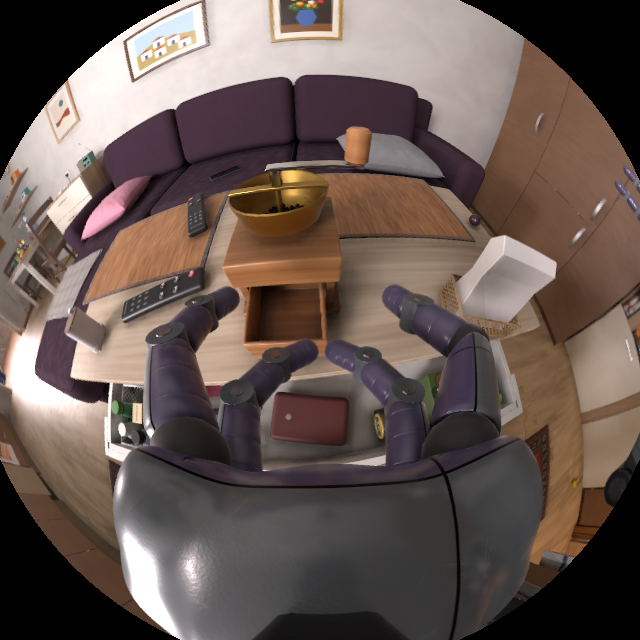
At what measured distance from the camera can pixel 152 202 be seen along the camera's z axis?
0.713 metres

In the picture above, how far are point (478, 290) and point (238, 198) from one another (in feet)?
0.980

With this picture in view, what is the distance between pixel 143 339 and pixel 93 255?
905 mm

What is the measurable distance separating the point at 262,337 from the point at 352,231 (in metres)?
0.243

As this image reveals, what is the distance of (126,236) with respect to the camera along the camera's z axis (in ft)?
1.298

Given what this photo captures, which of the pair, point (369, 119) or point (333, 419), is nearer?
point (333, 419)

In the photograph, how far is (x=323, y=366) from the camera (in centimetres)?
24.4

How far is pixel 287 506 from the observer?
0.020 m

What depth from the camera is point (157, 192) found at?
2.468 ft

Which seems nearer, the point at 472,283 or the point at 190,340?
the point at 190,340

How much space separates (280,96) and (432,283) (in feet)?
3.971

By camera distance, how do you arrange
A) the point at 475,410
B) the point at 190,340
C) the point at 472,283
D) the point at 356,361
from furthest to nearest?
the point at 472,283 > the point at 356,361 > the point at 190,340 > the point at 475,410

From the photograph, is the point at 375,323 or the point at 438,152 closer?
the point at 375,323

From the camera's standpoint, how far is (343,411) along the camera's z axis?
372 mm

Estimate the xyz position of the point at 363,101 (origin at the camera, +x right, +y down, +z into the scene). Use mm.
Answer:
(231, -1162, 665)

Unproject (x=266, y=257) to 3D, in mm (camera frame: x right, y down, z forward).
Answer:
(-51, -60, 191)

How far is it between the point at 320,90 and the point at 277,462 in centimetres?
149.1

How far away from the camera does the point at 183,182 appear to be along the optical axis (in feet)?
2.480

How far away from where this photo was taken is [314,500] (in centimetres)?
2.1

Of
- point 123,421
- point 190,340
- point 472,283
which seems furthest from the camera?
point 123,421

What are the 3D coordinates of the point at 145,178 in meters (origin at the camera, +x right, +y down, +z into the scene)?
(-1.059, -0.859, 0.749)

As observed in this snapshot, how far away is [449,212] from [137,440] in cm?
86.9

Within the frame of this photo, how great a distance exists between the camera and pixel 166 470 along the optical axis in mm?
23
